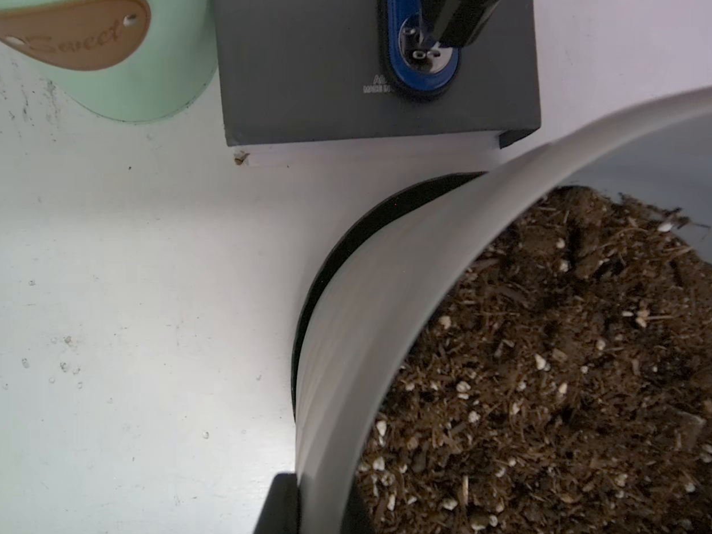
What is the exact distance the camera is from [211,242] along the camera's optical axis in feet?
0.745

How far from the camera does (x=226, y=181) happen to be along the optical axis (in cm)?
22.9

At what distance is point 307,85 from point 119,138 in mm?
119

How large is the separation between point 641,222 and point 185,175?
22.8cm

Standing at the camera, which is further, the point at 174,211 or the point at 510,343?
the point at 174,211

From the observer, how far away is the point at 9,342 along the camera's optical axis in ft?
0.674

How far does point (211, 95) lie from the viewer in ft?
0.745

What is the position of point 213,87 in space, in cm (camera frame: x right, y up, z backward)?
(-8.8, 10.2, -22.7)

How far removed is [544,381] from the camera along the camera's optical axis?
0.165m

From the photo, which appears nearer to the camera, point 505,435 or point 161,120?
point 505,435

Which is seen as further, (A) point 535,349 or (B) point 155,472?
(B) point 155,472

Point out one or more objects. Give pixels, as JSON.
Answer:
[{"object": "ceramic pot", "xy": [368, 322]}]

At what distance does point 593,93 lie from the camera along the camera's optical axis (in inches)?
10.77

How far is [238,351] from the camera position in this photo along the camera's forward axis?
23.0 centimetres

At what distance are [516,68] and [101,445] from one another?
12.32 inches

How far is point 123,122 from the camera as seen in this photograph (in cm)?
21.7

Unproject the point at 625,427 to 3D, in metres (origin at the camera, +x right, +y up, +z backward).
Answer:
(0.109, -0.061, -0.167)

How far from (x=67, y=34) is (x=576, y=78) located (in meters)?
0.288
